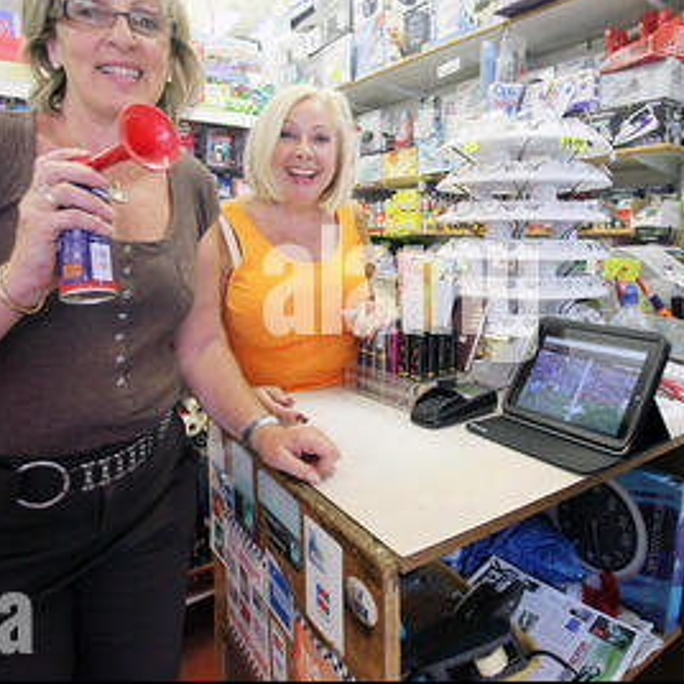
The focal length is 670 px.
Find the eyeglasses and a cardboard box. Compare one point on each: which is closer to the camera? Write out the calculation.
Eyeglasses: pixel (111, 16), depth ~ 83.0 cm
Cardboard box: pixel (662, 544), depth ~ 115.8 cm
Compare the depths: 83.0 < 115.8
Answer: eyeglasses
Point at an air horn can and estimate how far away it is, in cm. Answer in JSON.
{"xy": [93, 246], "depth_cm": 67.0}
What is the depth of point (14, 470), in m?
0.772
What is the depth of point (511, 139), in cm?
128.8
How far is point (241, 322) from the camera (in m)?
1.384
